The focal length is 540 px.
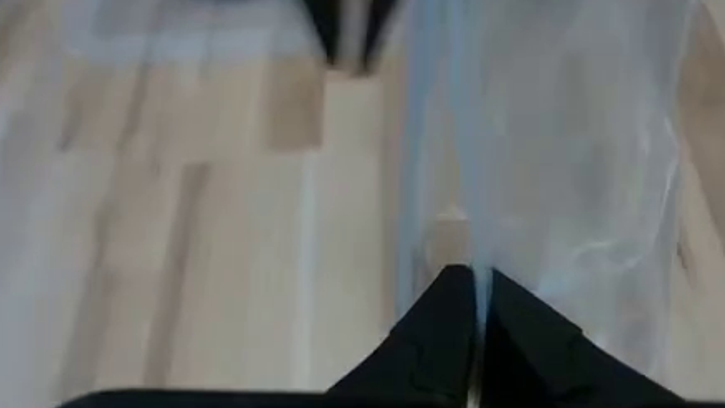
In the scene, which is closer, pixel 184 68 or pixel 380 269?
pixel 380 269

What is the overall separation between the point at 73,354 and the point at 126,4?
0.266 metres

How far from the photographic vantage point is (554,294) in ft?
0.894

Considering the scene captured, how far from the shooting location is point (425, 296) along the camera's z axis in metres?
0.089

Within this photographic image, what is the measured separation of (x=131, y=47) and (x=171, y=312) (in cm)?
20.9

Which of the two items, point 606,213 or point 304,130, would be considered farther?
point 304,130

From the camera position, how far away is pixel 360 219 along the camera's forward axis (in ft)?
1.019

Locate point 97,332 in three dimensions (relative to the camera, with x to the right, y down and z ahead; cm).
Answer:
(-14.3, 7.0, 30.5)

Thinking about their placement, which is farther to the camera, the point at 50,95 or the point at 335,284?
the point at 50,95

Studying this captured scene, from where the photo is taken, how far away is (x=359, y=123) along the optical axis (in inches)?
13.49

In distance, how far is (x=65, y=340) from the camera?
306 mm

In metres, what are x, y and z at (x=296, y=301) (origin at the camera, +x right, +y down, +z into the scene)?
(-0.035, 0.052, 0.294)

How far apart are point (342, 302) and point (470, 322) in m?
0.215

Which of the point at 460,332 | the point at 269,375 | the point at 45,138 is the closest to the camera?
the point at 460,332

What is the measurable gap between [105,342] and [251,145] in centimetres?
13.9

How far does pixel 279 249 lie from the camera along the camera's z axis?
1.019 ft

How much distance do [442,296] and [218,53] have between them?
1.124 feet

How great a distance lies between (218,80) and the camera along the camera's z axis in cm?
37.7

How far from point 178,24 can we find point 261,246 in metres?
0.199

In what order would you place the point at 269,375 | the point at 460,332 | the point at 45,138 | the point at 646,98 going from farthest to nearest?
the point at 45,138 > the point at 646,98 > the point at 269,375 > the point at 460,332

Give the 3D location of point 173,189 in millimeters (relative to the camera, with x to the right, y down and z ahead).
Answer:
(-115, -9, 341)

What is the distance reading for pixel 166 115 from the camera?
14.56 inches

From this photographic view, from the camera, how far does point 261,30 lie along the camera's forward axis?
15.44 inches
